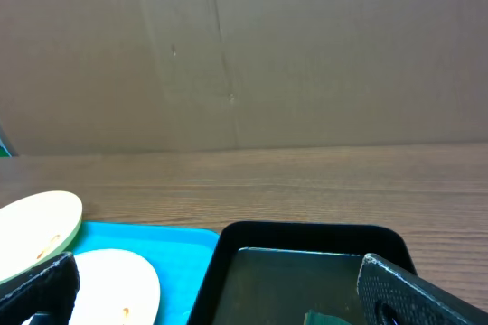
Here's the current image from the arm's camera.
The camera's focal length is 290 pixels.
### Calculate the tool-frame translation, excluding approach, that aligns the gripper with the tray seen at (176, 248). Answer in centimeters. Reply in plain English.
It's 5.4 cm left and 19.1 cm down.

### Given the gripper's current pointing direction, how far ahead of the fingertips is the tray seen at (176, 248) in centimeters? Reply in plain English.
22.8 cm along the approach axis.

